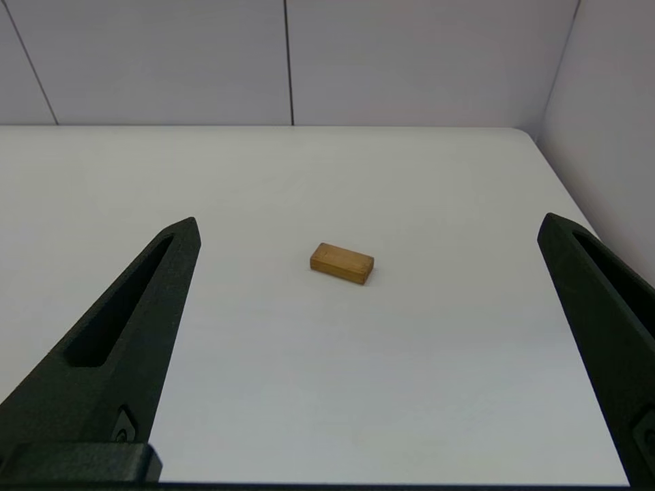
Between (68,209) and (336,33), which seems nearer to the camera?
(68,209)

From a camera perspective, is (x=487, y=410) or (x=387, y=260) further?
(x=387, y=260)

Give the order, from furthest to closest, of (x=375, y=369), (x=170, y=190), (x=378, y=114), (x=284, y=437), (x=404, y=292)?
(x=378, y=114), (x=170, y=190), (x=404, y=292), (x=375, y=369), (x=284, y=437)

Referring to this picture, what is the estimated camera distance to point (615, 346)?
0.292ft

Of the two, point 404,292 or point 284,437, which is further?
point 404,292

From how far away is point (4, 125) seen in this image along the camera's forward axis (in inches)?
28.78

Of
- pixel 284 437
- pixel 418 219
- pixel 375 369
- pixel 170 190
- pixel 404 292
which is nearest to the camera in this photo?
pixel 284 437

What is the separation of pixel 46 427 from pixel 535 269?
1.504 feet

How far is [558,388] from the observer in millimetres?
340

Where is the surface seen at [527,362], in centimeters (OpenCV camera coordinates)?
(16.4, 9.6, 35.9)

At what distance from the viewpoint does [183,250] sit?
0.113m

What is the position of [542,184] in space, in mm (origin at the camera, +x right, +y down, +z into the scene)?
(280, -80, 573)

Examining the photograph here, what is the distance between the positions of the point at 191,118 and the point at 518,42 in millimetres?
498

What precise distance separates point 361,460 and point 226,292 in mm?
203

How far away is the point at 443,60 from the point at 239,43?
0.958 feet

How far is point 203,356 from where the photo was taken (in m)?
0.370

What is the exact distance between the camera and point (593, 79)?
21.98 inches

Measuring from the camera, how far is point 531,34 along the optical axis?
23.97 inches

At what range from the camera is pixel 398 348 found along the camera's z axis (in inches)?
14.66

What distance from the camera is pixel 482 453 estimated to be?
0.989 ft

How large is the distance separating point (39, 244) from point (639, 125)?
0.674 meters

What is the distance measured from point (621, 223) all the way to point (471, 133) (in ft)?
0.879

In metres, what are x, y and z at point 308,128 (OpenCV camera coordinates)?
(-0.031, -0.188, 0.707)
